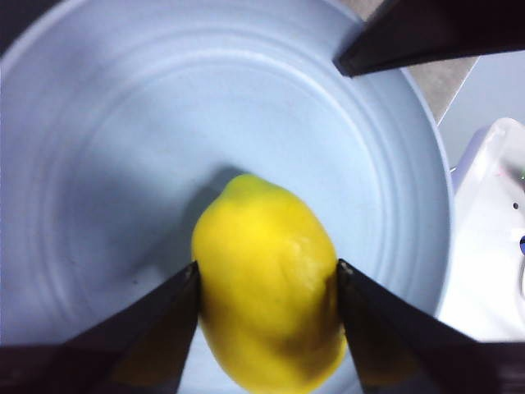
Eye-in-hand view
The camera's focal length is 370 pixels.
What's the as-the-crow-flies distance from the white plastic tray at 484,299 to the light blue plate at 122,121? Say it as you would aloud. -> thirty-two centimetres
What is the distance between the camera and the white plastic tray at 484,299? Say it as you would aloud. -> thirty-two centimetres
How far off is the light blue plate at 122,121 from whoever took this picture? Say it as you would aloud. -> fifteen centimetres
